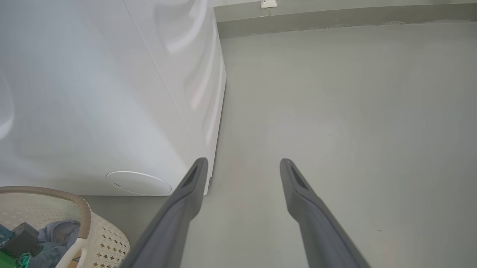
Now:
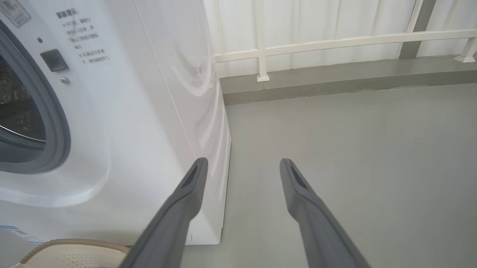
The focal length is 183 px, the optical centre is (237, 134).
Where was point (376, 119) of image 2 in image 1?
[407, 56]
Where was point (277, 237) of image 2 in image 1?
[276, 189]
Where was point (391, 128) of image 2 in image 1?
[425, 67]
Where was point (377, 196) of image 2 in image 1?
[404, 145]
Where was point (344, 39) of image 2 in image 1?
out of view
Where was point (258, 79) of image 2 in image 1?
[262, 5]
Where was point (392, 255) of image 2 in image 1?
[418, 214]
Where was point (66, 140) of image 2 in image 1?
out of view
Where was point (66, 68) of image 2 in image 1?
out of view
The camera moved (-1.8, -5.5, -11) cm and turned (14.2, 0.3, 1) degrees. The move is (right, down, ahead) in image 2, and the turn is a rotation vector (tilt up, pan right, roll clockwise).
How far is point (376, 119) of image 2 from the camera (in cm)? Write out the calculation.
Match in image 1: (407, 56)
Lens distortion: too large to triangulate
Estimated depth ≈ 70.9 cm
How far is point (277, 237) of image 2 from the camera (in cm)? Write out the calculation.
Match in image 1: (276, 189)
Lens distortion: small
With the camera's turn undone = (276, 189) rotated by (-14.2, -0.3, -1) degrees = (281, 243)
Parallax in y = 243 − 237 = 6 px, too small to triangulate
Estimated depth ≈ 43.4 cm
